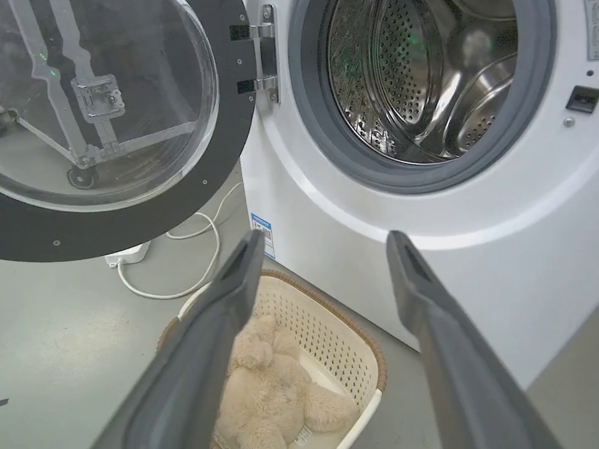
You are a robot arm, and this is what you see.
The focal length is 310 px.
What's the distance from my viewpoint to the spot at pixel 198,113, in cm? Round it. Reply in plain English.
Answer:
The depth of the spot at pixel 198,113 is 46 centimetres.
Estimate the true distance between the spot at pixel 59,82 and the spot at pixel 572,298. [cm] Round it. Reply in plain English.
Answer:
The 3D distance between the spot at pixel 59,82 and the spot at pixel 572,298 comes to 62 centimetres.
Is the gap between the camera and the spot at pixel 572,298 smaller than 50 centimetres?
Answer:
Yes.
